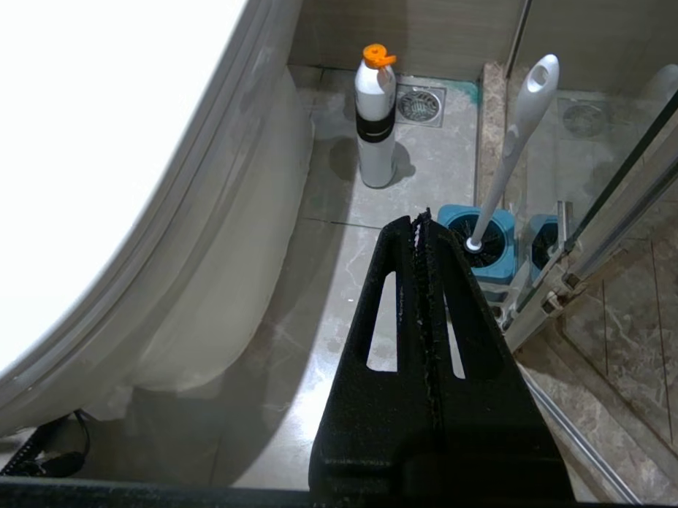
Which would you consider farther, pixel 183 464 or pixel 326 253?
pixel 326 253

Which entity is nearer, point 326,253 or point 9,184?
point 9,184

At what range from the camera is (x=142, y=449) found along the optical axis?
0.673 m

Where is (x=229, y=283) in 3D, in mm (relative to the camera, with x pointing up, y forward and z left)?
(-39, 637, 146)

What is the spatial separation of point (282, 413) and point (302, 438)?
0.046 metres

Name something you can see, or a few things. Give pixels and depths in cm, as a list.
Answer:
- round floor drain (418, 106): 88.4 cm

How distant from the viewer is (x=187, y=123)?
361mm

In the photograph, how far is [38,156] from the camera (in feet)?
1.178

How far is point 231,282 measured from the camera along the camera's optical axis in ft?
2.099

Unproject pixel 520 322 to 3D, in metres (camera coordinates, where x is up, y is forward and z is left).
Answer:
(-0.078, 0.523, -0.207)

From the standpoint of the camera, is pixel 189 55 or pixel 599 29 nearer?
pixel 189 55

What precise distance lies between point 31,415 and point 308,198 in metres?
0.540

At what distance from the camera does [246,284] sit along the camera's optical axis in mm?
680

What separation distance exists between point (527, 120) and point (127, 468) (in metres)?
0.673

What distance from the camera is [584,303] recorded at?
680mm

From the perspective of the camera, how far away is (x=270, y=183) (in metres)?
0.703

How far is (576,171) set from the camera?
1.266ft

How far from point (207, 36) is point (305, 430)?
0.508 meters
